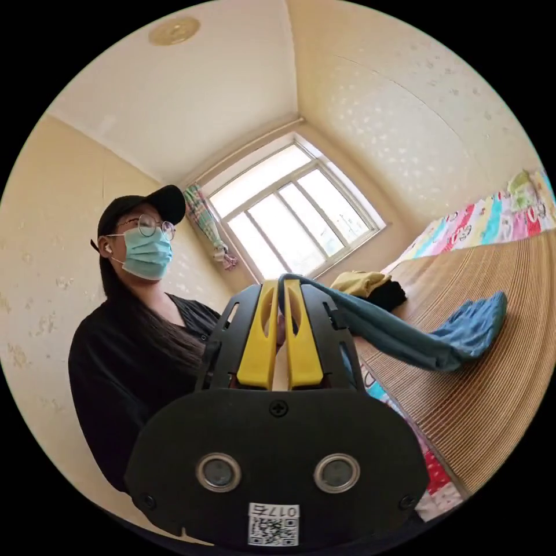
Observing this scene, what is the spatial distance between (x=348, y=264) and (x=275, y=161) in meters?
2.05

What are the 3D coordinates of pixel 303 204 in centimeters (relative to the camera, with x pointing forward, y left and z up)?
(219.4, -36.4, 115.5)

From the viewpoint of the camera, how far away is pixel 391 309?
0.77 metres

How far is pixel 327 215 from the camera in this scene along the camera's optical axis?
2.15 m

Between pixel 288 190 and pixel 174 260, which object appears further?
pixel 288 190

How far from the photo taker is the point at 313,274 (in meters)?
2.11

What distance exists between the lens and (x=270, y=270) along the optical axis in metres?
2.25

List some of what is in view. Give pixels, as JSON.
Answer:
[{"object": "colourful patchwork sheet", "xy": [492, 217]}]

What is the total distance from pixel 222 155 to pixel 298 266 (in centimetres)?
219.5

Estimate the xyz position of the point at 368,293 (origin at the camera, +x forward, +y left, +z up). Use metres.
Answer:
(0.802, -0.490, -0.053)

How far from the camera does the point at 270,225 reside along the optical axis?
226.0cm

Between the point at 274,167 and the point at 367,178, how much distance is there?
1.46 meters

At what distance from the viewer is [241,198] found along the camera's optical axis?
2.33m

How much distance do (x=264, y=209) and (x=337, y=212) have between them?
1.08 meters

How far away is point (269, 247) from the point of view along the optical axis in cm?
225.2

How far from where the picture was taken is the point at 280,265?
2231 millimetres

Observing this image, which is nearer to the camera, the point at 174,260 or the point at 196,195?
the point at 174,260
